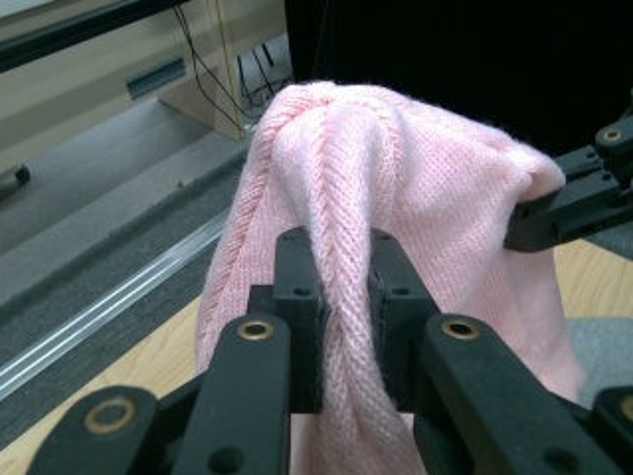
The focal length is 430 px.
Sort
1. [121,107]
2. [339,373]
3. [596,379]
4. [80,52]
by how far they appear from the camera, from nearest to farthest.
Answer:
[339,373] → [596,379] → [80,52] → [121,107]

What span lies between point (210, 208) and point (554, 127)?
3.386ft

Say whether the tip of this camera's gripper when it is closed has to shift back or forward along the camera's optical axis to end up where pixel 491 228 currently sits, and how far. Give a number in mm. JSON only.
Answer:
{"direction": "forward", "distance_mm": 42}

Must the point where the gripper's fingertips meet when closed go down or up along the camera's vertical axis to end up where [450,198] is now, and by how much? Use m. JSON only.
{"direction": "up", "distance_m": 0.020}

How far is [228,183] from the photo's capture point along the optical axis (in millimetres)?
1535

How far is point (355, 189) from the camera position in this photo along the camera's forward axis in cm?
9.7

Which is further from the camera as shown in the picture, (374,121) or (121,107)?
(121,107)

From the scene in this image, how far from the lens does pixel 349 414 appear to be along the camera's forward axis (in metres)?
0.08

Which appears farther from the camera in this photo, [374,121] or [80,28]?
[80,28]

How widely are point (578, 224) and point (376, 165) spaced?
120mm

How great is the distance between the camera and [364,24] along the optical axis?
1.25m

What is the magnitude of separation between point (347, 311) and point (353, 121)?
5.2 cm

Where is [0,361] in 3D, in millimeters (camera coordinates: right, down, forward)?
(-830, 326, 1070)

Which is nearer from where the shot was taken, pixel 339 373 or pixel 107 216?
pixel 339 373

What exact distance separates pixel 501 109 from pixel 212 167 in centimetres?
98.2

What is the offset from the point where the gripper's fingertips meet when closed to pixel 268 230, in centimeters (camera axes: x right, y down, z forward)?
(-1.7, -1.0, 1.5)

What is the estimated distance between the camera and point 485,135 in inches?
6.56

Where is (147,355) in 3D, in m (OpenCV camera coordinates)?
(-0.175, 0.122, 0.433)

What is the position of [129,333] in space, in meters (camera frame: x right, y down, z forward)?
(-0.516, 0.265, 1.150)

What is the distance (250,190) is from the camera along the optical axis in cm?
13.1

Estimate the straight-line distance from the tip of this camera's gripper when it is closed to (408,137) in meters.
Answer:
0.05

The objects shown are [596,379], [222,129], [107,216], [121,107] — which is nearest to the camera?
[596,379]

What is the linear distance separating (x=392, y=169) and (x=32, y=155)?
132.7 cm

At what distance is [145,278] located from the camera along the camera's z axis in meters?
1.25

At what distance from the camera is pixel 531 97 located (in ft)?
3.64

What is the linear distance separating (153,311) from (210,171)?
1.986 feet

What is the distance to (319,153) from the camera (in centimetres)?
10.8
